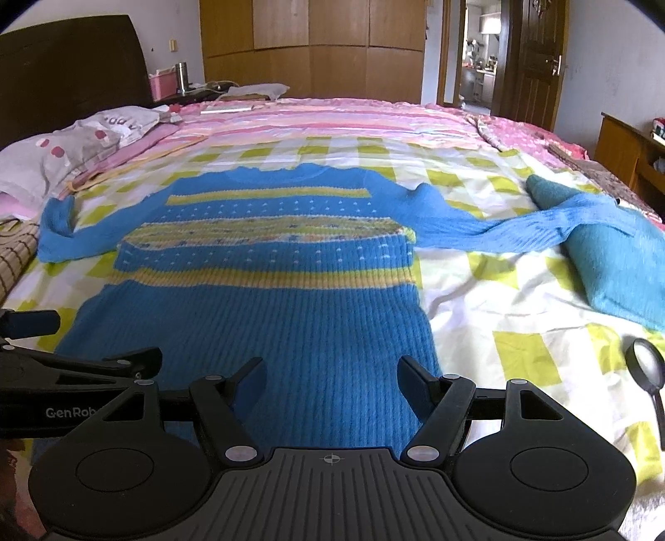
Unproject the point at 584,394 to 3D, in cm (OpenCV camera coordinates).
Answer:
(20.6, 8.7, 18.1)

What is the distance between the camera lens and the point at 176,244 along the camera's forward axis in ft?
1.026

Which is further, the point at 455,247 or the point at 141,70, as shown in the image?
the point at 141,70

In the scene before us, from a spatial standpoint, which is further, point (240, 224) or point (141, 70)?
point (141, 70)

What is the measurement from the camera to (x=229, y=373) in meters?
0.200

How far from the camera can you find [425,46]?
169.6cm

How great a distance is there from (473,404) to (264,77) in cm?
248.5

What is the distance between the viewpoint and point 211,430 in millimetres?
63

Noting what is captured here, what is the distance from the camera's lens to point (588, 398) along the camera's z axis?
0.584ft

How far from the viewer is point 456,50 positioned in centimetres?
281.5

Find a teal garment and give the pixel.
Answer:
(615, 266)

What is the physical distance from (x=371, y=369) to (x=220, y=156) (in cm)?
52.9

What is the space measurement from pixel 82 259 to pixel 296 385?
0.344 meters

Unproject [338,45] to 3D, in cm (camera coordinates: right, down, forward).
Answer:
(4.2, -172.1, 171.8)

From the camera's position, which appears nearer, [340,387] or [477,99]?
[340,387]

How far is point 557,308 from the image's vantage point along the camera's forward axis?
0.249 m

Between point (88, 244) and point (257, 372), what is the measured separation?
1.198 ft

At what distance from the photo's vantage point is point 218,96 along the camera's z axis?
4.275 ft
